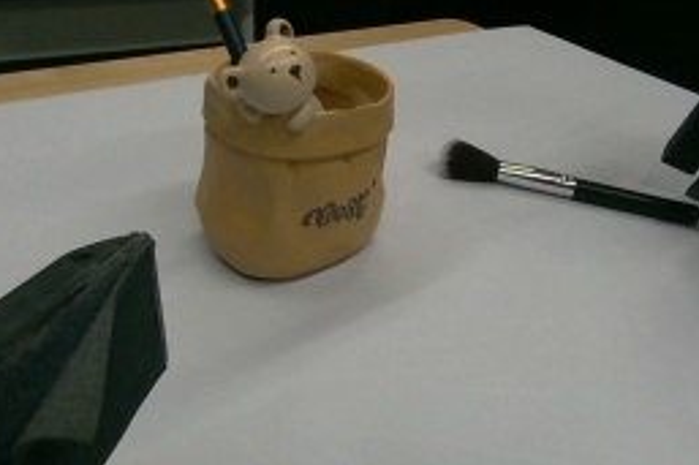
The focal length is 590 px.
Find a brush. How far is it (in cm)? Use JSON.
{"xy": [575, 186], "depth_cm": 34.3}
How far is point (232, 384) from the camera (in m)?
0.21
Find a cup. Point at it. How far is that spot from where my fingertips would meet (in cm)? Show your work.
Where the fingertips would meet: pixel (439, 268), depth ≈ 11.4 cm
Cup: pixel (292, 175), depth ≈ 22.7 cm
Ahead = object depth − fingertip depth = 22.7 − 11.4 = 11.3 cm
Right of the fingertips ≈ -4.7 cm
Down from the fingertips ≈ -2.8 cm
Total distance = √(ahead² + right² + down²) = √(11.3² + (-4.7)² + (-2.8)²) = 12.6 cm
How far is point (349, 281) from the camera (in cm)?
26.3
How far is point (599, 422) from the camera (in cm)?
21.5
